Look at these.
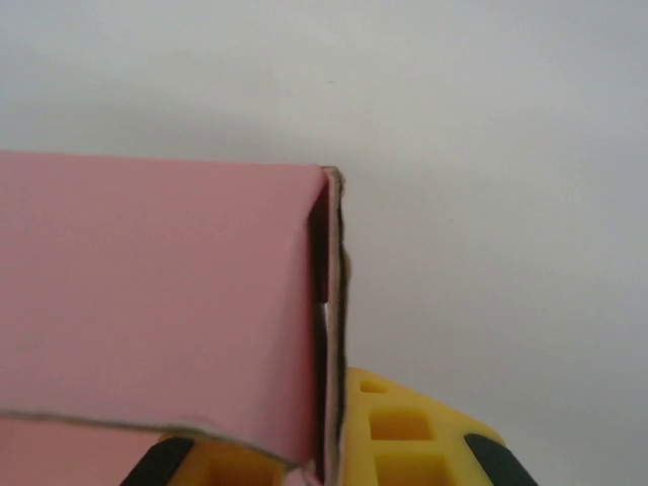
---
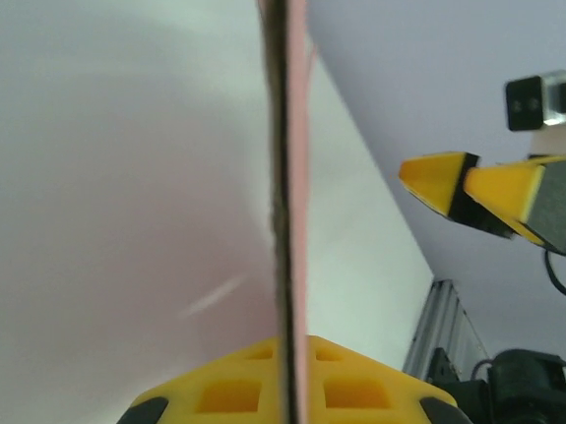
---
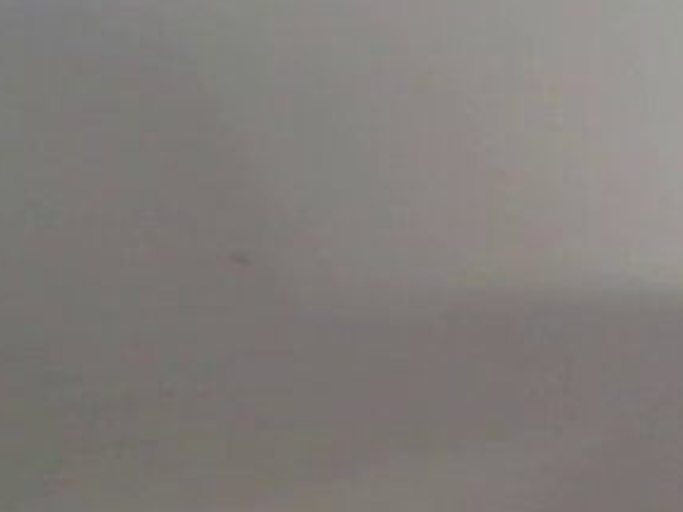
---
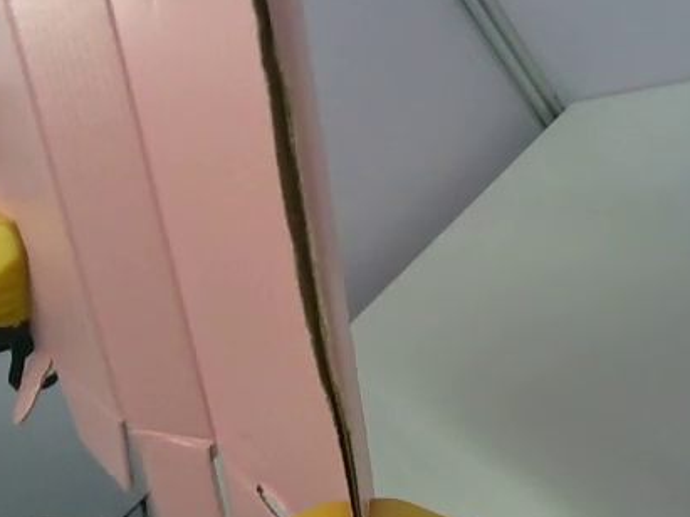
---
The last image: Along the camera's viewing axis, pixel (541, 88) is eighty-nine centimetres out.
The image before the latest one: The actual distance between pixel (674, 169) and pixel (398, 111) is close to six centimetres.
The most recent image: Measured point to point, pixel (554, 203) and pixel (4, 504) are seventy-one centimetres apart.
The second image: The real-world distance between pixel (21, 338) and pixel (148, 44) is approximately twenty-six centimetres.
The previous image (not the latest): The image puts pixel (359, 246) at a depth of fourteen centimetres.
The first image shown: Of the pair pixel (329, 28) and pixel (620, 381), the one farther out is pixel (329, 28).
